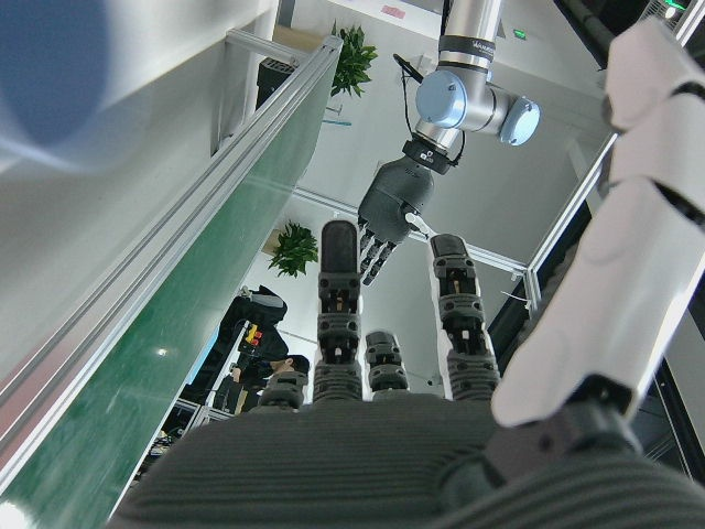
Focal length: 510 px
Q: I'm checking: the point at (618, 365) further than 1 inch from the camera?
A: Yes.
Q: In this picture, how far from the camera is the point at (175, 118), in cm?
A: Around 85.8 centimetres.
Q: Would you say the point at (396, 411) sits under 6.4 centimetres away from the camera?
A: No.
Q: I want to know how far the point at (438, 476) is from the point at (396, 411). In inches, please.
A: Around 0.7 inches.
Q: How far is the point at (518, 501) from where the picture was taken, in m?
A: Around 0.062 metres.
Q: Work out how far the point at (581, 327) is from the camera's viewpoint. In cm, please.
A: Around 7.2 centimetres.
